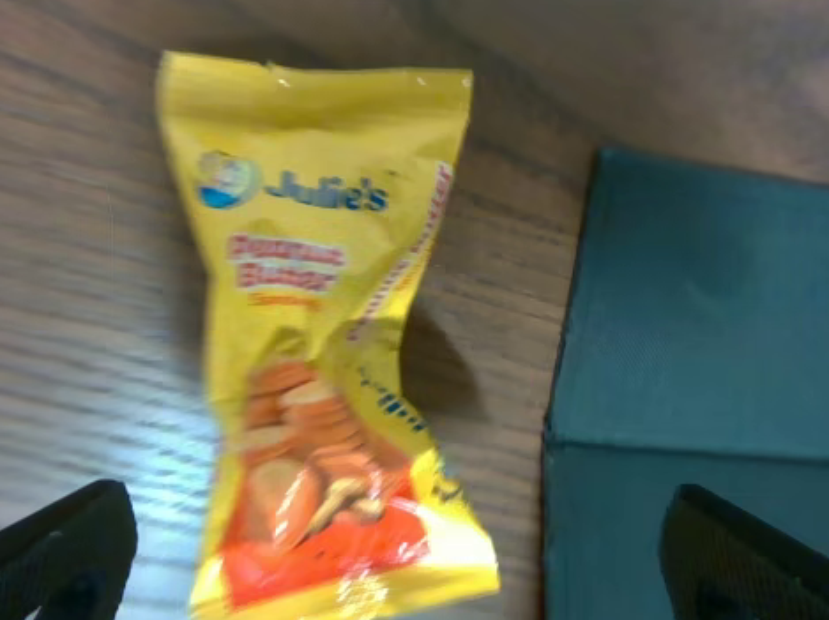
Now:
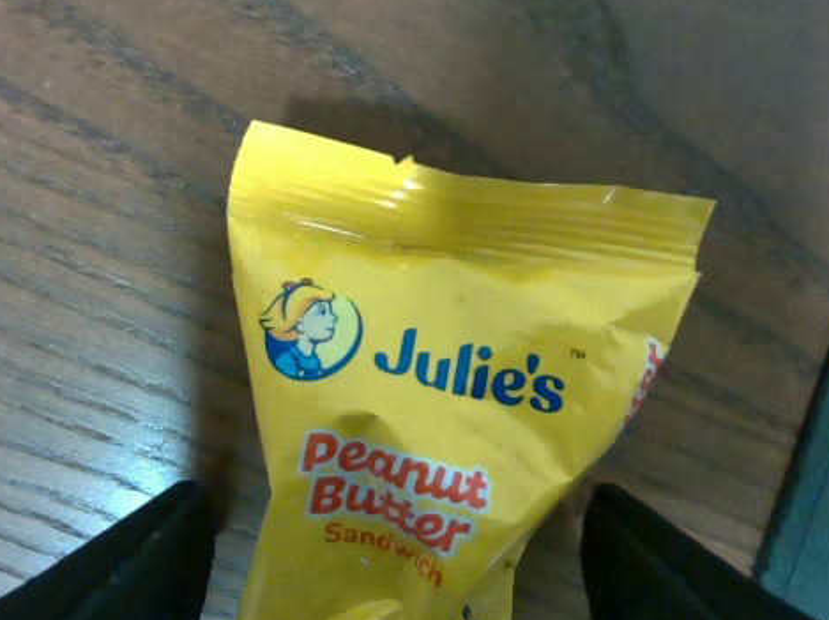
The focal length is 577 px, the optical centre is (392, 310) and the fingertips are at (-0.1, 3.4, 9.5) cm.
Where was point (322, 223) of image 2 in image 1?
[223, 115]
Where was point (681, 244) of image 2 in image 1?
[454, 102]
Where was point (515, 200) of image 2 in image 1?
[345, 85]
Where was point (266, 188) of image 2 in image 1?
[181, 97]
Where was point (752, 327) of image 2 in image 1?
[537, 165]
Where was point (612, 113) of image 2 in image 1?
[418, 26]
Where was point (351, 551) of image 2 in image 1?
[267, 309]
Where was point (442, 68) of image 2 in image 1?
[296, 5]
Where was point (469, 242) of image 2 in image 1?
[320, 115]
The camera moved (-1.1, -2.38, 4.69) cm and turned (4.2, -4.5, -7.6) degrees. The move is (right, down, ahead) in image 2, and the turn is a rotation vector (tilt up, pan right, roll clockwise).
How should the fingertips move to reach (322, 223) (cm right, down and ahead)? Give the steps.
Match in image 1: (223, 115)
Lens distortion: small
With the camera's turn undone = (223, 115) rotated by (-4.2, 4.5, 7.6) degrees = (298, 147)
Disparity in y = 147 - 223 = -76 px
Pixels from centre = 147 - 310 = -163 px
Depth = (focal length * move down - pixels from centre * move ahead) / disparity = (577 * (-2.38) - (-163) * 4.69) / (-76) = (-1373.26 - (-764.47)) / (-76) = -608.79 / (-76) = 8.0 cm
Right of the camera = (x - centre x) * depth / focal length = (322 - 392) * 8.0 / 577 = -1.0 cm
Down from the camera = (y - centre y) * depth / focal length = (223 - 310) * 8.0 / 577 = -1.2 cm
From the fingertips = (right, down, depth) - fingertips = (-1.0, -1.2, 8.0) - (-0.1, 3.4, 9.5) = (-0.9, -4.6, -1.5) cm
Between the fingers? no
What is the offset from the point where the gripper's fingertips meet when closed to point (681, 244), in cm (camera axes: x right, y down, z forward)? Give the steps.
Match in image 1: (454, 102)
Lens distortion: small
With the camera's turn undone = (454, 102) rotated by (-4.2, 4.5, 7.6) degrees = (522, 159)
Disparity in x = 522 - 681 = -159 px
Pixels from centre = 522 - 392 = 130 px
Depth = (focal length * move right - pixels from centre * move ahead) / disparity = (577 * (-1.1) - 130 * 4.69) / (-159) = (-634.7 - 609.7) / (-159) = -1244.4 / (-159) = 7.8 cm
Right of the camera = (x - centre x) * depth / focal length = (681 - 392) * 7.8 / 577 = 3.9 cm
Down from the camera = (y - centre y) * depth / focal length = (244 - 310) * 7.8 / 577 = -0.9 cm
From the fingertips = (right, down, depth) - fingertips = (3.9, -0.9, 7.8) - (-0.1, 3.4, 9.5) = (4.0, -4.3, -1.7) cm
Between the fingers? no
